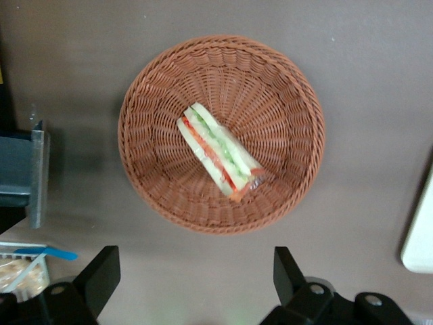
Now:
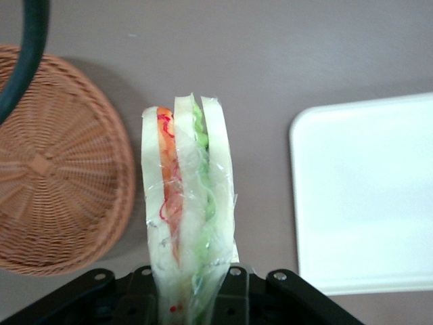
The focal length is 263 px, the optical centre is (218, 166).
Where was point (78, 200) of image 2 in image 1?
hidden
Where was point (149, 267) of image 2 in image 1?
on the gripper
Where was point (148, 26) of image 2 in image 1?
[350, 34]
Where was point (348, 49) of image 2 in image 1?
out of view
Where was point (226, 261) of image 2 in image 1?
moved
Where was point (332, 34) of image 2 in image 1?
out of view
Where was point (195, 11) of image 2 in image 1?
[398, 29]
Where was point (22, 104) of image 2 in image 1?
[217, 85]
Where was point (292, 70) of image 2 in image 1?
out of view
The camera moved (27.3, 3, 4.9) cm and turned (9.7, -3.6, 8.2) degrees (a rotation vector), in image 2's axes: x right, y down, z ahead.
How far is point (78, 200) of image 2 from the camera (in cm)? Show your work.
Match in image 1: hidden, so can't triangulate
Estimated depth ≈ 37.0 cm
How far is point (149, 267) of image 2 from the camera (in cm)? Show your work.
Match in image 1: it moves with the camera, so can't triangulate
Estimated depth ≈ 11.8 cm
